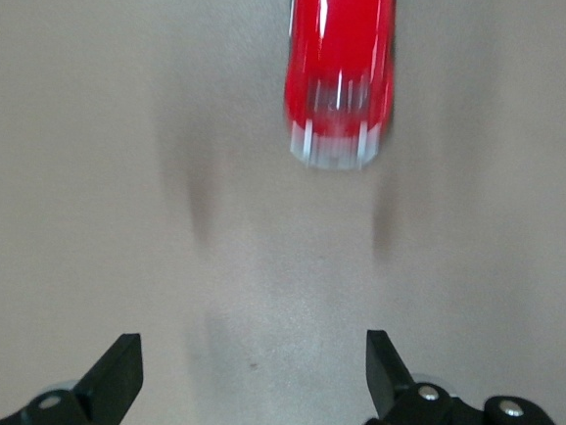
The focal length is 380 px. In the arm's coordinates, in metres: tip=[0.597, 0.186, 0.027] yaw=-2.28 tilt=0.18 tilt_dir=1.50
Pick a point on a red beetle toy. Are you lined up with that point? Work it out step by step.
Red beetle toy: at (341, 66)
Where the gripper would land: (268, 307)
Error right in the image ≈ 0.034 m
Error up in the image ≈ 0.112 m
Image right, in the arm's axes = (cos(yaw), sin(yaw)) = (cos(-2.28), sin(-2.28)) = (-0.651, -0.759)
Image up, in the arm's axes = (-sin(yaw), cos(yaw)) = (0.759, -0.651)
Move = error right * image right + error up * image up = 0.034 * (-0.651, -0.759) + 0.112 * (0.759, -0.651) = (0.063, -0.099) m
New position = tip + move = (0.597, 0.186) + (0.063, -0.099) = (0.660, 0.087) m
Distance to move = sqrt(0.063^2 + (-0.099)^2) = 0.117 m
Lined up (within 0.02 m)? 0.117 >= 0.02, so no
